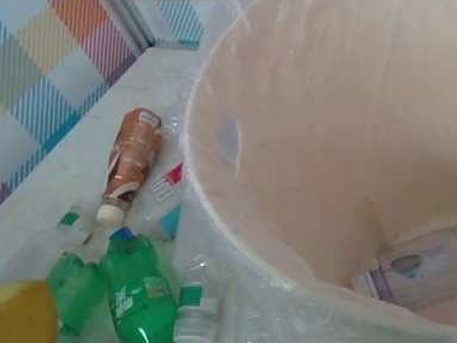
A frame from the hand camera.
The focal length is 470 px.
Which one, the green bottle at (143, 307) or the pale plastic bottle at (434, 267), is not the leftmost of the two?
the pale plastic bottle
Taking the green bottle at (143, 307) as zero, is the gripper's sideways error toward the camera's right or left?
right
